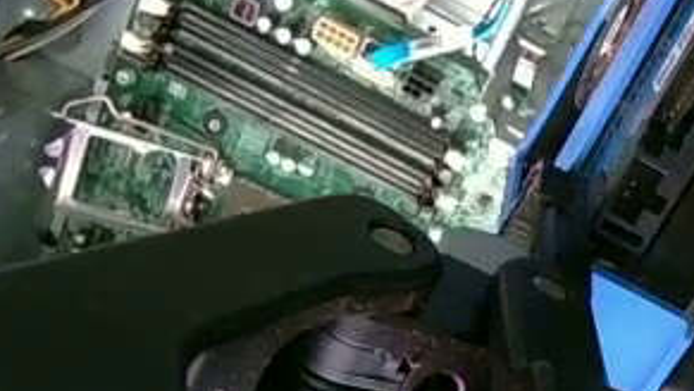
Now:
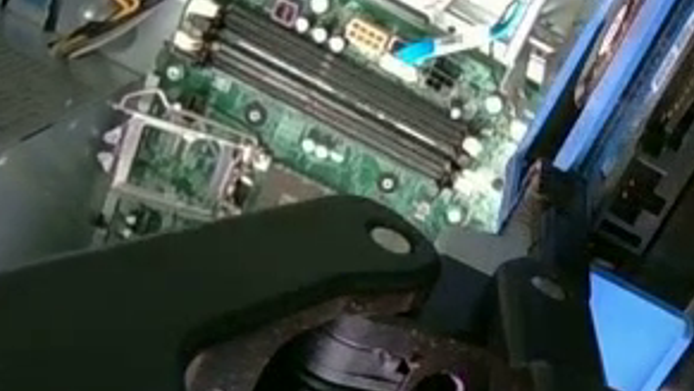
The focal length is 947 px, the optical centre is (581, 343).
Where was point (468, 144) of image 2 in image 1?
[451, 157]
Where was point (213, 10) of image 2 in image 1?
[164, 8]
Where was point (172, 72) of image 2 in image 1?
[122, 77]
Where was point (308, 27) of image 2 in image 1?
[271, 27]
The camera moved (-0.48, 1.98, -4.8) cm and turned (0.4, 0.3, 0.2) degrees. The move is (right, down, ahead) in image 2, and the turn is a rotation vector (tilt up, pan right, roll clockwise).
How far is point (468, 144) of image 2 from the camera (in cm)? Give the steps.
In image 1: (451, 157)
Lens distortion: small
With the camera's turn undone = (451, 157) rotated by (-0.4, -0.3, -0.2) degrees = (445, 164)
Shift in x = 445 - 468 = -23 px
Pixels from centre = 445 - 581 = -136 px
Depth = (focal length * move right - pixels from centre * move ahead) / shift = (947 * (-0.48) - (-136) * (-4.8)) / (-23) = (-454.56 - 652.8) / (-23) = -1107.36 / (-23) = 48.1 cm
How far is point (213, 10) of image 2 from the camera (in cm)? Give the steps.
In image 1: (164, 8)
Lens distortion: small
With the camera's turn undone = (164, 8) rotated by (-0.4, -0.3, -0.2) degrees = (158, 16)
Shift in x = 158 - 213 = -55 px
Pixels from centre = 158 - 581 = -423 px
Depth = (focal length * move right - pixels from centre * move ahead) / shift = (947 * (-0.48) - (-423) * (-4.8)) / (-55) = (-454.56 - 2030.4) / (-55) = -2484.96 / (-55) = 45.2 cm
